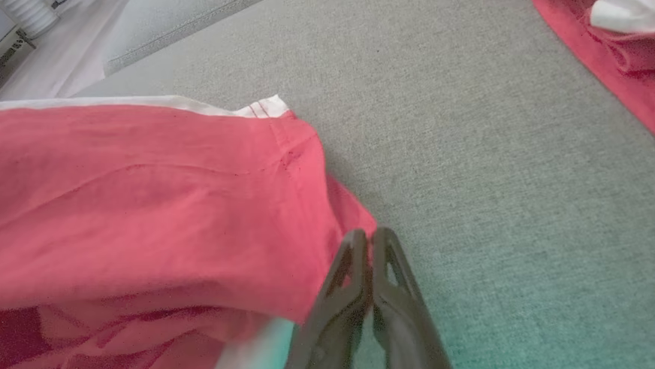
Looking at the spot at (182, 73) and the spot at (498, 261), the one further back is the spot at (182, 73).
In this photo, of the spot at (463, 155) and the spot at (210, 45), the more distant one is the spot at (210, 45).
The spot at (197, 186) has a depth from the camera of 14.8 cm.
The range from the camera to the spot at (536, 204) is 13.2 cm.
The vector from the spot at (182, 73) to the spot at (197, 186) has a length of 20.9 cm.
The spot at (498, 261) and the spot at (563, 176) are 4.3 cm apart.
